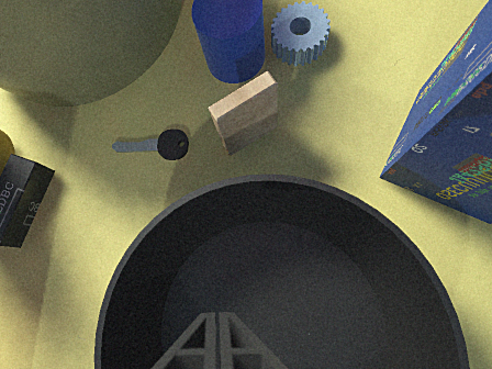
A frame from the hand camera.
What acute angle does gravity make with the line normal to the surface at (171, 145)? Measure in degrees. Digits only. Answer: 1
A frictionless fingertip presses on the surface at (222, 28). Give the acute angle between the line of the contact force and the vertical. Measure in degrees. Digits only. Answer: 0
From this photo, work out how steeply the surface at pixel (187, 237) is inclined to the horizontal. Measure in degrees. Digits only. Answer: 69
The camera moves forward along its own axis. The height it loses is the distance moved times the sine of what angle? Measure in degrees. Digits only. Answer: 75
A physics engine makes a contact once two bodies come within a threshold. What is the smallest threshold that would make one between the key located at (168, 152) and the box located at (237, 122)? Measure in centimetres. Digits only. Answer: 2.1
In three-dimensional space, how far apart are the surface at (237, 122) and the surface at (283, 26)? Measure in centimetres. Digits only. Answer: 7.5
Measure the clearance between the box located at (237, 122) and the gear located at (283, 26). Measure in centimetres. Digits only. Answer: 3.5
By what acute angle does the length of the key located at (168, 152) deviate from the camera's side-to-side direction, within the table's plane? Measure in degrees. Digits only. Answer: 0
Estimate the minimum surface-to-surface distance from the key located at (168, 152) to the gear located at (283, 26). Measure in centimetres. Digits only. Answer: 7.2
